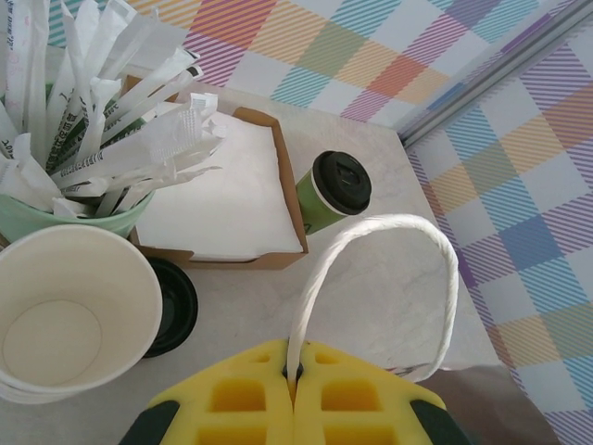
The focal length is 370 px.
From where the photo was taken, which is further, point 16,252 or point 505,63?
point 505,63

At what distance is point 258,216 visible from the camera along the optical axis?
0.442 metres

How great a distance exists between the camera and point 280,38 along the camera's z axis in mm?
519

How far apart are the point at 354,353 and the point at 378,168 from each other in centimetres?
39.4

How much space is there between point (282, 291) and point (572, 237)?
573 mm

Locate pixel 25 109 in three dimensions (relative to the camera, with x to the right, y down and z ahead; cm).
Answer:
(-16.3, -7.0, 22.1)

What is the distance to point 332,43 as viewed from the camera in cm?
55.7

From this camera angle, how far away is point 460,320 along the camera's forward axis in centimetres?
67.4

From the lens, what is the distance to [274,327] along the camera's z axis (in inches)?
17.16

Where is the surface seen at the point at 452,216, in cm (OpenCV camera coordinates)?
(37.4, -1.7, 84.1)

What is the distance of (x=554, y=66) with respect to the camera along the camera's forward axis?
2.253ft

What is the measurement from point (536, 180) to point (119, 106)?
75.9 cm

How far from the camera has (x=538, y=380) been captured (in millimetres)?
708

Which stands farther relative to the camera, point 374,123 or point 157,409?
point 374,123

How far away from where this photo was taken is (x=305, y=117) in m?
0.668

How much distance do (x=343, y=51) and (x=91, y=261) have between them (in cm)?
50.7

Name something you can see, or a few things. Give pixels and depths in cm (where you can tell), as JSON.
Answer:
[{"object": "white packets", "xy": [140, 139], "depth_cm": 12.7}, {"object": "bag handle", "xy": [390, 220]}, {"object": "napkin box", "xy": [287, 184], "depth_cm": 48.7}, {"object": "pale-green cup", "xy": [56, 218]}]

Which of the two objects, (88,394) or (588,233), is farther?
(588,233)
